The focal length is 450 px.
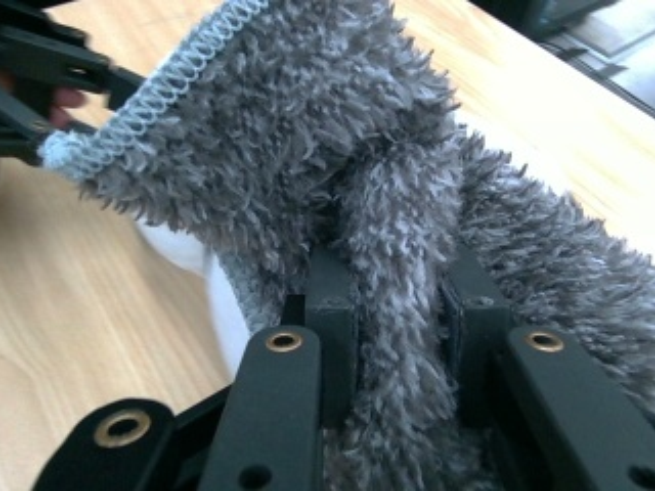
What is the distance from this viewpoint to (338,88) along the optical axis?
88 millimetres

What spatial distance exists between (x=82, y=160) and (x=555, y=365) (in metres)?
0.094

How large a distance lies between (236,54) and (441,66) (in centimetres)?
33.6

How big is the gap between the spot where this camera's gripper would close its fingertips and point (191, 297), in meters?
0.174

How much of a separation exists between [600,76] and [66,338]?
1682 mm

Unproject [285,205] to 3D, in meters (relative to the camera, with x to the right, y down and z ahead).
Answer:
(-0.009, -0.009, 0.096)

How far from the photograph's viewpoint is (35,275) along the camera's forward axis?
265 mm

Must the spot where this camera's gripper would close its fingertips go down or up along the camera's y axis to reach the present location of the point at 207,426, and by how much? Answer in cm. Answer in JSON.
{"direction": "down", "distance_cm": 2.0}

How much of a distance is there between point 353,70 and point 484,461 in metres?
0.077

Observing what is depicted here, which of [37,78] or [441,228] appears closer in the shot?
[441,228]

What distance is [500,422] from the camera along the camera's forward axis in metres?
0.070

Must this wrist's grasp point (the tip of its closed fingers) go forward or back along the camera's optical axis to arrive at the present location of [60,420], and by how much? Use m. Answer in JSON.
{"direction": "forward", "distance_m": 0.108}

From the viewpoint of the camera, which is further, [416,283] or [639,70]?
[639,70]

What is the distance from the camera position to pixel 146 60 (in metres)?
0.378

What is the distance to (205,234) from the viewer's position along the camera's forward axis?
0.098 metres

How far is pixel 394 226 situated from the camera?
0.276ft

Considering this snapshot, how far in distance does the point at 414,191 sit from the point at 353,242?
16 millimetres

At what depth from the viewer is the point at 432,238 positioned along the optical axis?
0.084 meters

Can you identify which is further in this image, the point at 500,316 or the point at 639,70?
the point at 639,70

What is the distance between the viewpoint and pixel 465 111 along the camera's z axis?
348 mm

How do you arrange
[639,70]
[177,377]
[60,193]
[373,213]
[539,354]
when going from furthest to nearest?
[639,70] > [60,193] > [177,377] > [373,213] > [539,354]

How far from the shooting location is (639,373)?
8.6cm

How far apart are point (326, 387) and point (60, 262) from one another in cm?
24.9

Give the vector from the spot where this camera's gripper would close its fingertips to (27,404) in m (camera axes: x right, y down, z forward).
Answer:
(-0.161, 0.071, 0.113)

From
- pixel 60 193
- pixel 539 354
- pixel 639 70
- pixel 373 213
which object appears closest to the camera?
pixel 539 354

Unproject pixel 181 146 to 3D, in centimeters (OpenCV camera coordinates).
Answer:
(-3.0, -2.0, 9.2)

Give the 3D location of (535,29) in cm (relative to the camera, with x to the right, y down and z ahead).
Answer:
(67.0, -69.6, 139.0)
